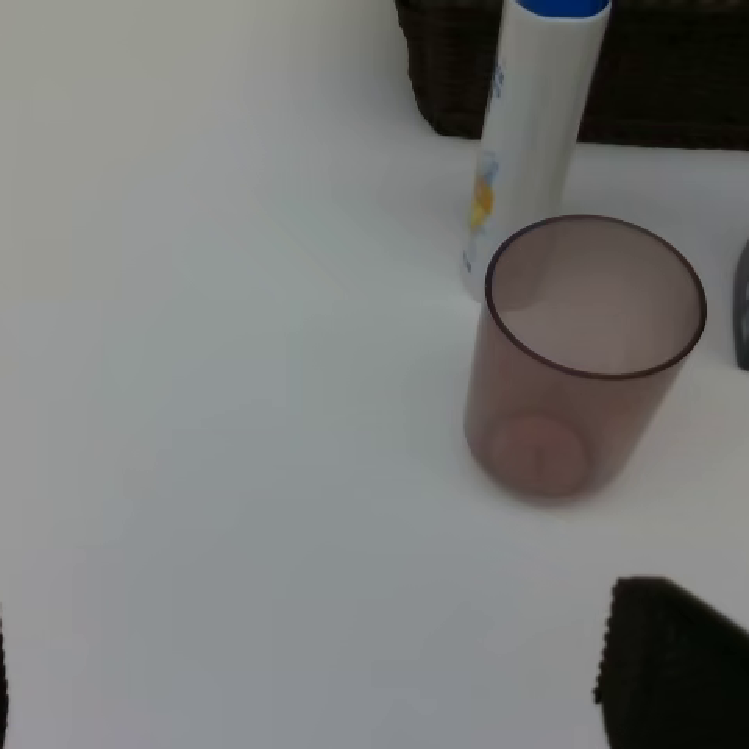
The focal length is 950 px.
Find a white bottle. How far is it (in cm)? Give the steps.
Position in the image: (529, 139)
Edge pixels: (481, 139), (572, 155)
Apparent span = √((572 - 481)² + (155 - 139)²) = 92 px
Physical span ≈ 3.8 cm
Distance = focal length × physical span / apparent span = 950 × 3.8 / 92 = 39.2 cm
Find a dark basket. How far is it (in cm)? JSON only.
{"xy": [693, 77], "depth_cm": 45.7}
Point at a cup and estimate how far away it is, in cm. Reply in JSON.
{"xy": [584, 358], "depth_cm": 37.7}
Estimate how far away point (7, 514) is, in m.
0.391
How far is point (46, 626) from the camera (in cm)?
36.1
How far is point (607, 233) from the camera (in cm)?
34.5
